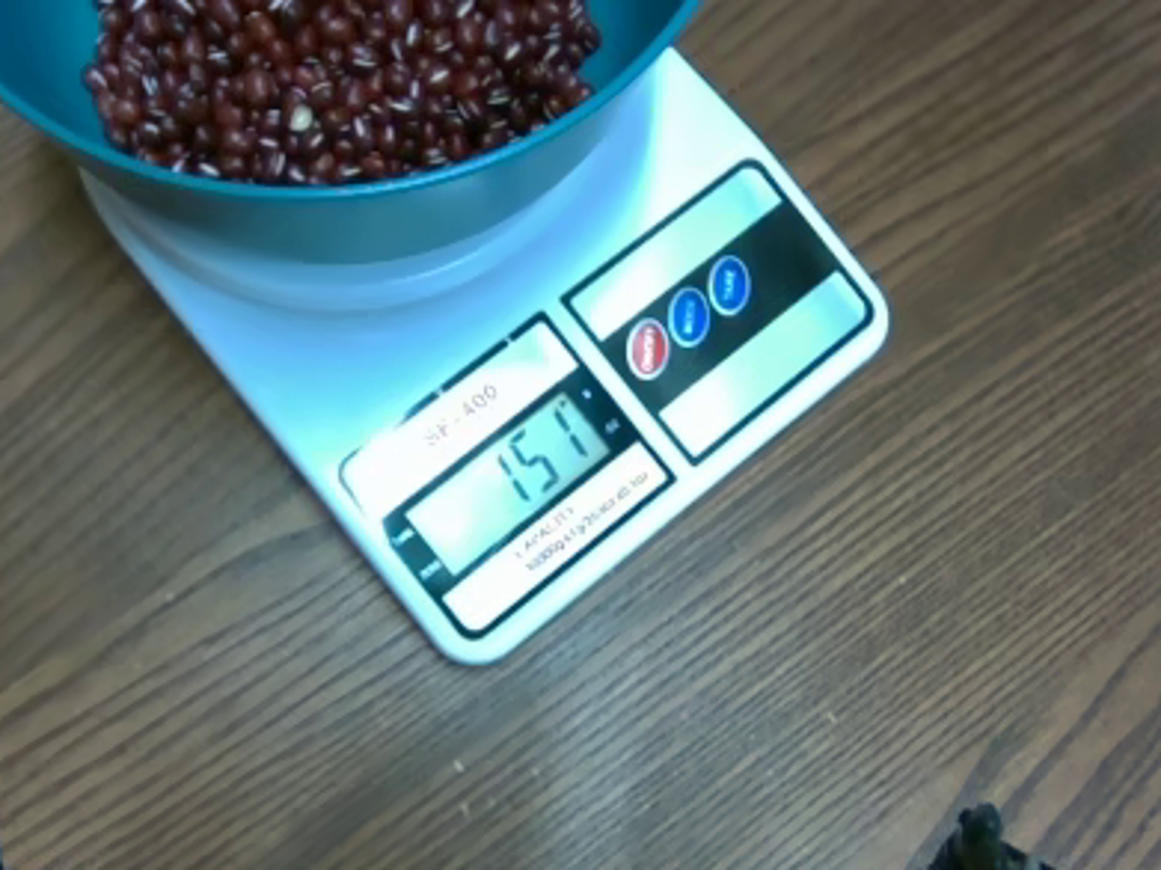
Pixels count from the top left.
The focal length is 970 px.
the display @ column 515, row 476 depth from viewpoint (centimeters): 24.4
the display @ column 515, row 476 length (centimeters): 5.2
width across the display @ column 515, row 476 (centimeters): 2.1
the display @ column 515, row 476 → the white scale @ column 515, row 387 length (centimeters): 2.3
